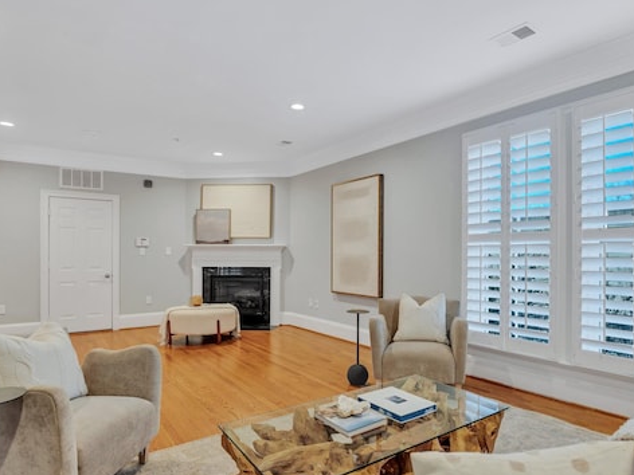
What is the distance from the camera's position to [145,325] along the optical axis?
6869 millimetres

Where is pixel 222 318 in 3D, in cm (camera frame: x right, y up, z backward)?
(-124, -109, -557)

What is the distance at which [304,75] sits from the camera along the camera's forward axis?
3.58 meters

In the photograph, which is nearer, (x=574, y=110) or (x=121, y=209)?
(x=574, y=110)

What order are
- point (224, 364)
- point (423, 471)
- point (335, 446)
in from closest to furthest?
1. point (423, 471)
2. point (335, 446)
3. point (224, 364)

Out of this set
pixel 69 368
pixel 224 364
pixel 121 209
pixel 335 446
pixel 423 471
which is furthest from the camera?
pixel 121 209

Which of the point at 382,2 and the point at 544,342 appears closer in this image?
the point at 382,2

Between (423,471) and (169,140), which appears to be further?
(169,140)

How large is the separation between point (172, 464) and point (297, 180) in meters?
4.98

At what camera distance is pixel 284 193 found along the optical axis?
6.96 m

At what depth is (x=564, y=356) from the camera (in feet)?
10.1

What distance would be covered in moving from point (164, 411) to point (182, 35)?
2.76 meters

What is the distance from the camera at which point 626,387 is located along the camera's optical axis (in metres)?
2.78

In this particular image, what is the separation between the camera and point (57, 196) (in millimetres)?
6376

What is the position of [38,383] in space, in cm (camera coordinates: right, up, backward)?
(-126, -67, -197)

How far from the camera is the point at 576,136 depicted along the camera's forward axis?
306 centimetres

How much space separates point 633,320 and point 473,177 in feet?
5.71

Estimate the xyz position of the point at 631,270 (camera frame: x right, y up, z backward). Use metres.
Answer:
(2.21, -0.23, -2.71)

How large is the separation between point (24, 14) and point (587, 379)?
15.2ft

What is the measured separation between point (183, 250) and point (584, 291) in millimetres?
5978

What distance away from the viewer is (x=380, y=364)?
10.9 feet

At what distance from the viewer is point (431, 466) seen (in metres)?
0.71

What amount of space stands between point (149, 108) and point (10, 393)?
11.4 feet
